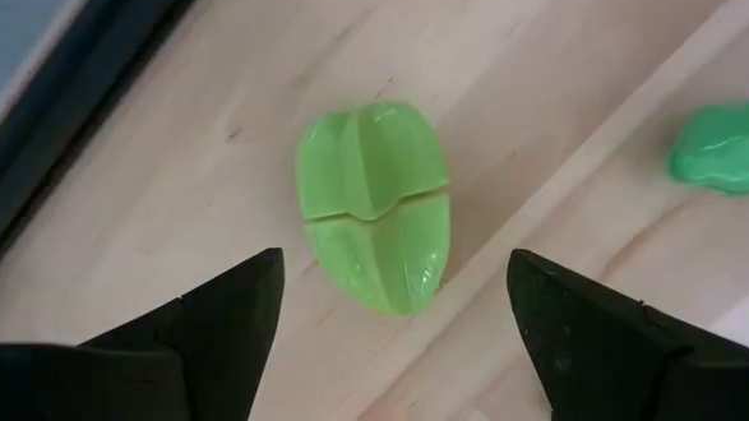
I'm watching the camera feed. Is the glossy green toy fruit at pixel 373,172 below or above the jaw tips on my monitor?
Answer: In the image, the glossy green toy fruit at pixel 373,172 is above the jaw tips.
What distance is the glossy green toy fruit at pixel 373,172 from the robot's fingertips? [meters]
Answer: It's 0.029 meters.
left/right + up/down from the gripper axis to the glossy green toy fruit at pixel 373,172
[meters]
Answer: You'd move 0.007 meters left and 0.020 meters up.
